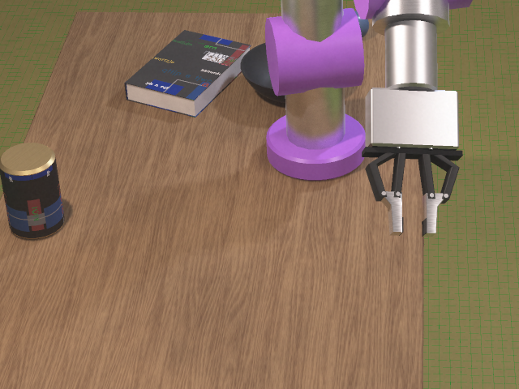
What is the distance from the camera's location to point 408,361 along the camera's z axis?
67.06 inches

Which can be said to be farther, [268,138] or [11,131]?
[11,131]

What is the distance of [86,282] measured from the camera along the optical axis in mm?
1849

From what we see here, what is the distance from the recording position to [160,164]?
2059 millimetres

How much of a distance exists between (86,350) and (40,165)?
0.884 ft

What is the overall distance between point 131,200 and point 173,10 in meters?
1.98

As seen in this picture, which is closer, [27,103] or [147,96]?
[147,96]

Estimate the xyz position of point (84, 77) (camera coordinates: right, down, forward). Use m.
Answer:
(-0.272, -0.182, 2.266)

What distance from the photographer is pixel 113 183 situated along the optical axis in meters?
2.03

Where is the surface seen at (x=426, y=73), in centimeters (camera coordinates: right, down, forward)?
(17.4, -12.6, 151.7)

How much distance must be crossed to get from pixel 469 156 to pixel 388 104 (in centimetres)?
179.3

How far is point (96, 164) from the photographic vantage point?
2.07 m

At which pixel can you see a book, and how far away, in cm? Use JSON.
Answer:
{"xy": [187, 74], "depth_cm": 220.0}

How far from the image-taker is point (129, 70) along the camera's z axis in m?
2.28

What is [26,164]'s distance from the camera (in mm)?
1875

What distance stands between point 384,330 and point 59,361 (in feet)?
1.28

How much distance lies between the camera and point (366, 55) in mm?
2285

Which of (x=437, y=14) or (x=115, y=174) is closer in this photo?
(x=437, y=14)
